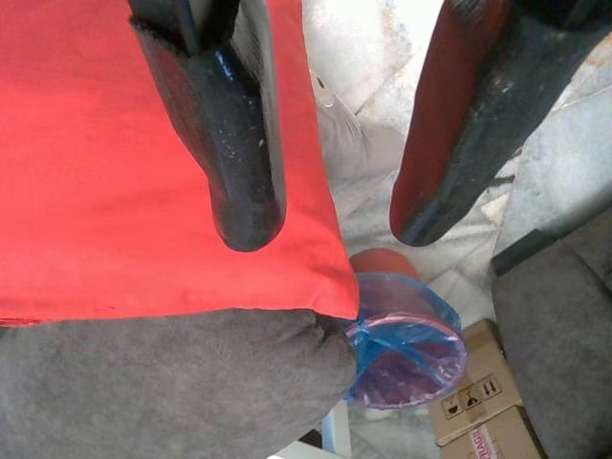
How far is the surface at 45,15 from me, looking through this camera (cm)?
22.6 cm.
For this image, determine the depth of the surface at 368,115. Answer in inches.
28.3 in.
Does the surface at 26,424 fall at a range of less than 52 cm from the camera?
Yes.
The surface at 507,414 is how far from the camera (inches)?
32.3 in.
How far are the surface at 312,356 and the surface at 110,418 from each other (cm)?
18.1 cm.
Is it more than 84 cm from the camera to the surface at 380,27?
No.
